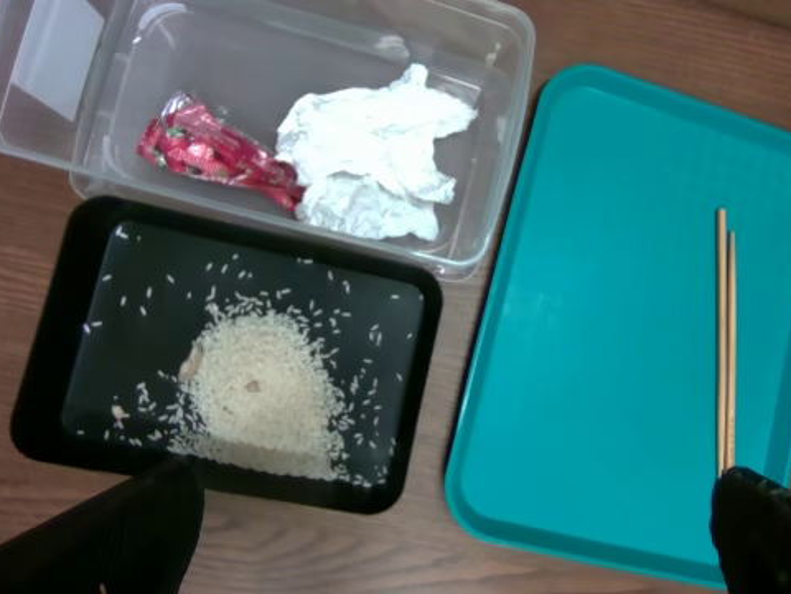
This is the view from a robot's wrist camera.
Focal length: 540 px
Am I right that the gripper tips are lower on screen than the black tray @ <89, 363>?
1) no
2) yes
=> 2) yes
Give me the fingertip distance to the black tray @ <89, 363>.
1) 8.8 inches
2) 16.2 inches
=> 2) 16.2 inches
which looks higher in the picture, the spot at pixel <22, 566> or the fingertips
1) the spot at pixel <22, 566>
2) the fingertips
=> 2) the fingertips
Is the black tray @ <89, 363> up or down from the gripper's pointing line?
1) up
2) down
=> 2) down
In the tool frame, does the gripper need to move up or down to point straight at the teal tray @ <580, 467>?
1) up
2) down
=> 2) down
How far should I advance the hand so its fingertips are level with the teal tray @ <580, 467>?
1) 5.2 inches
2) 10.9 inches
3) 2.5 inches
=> 2) 10.9 inches
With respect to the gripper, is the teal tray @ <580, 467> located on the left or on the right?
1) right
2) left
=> 1) right
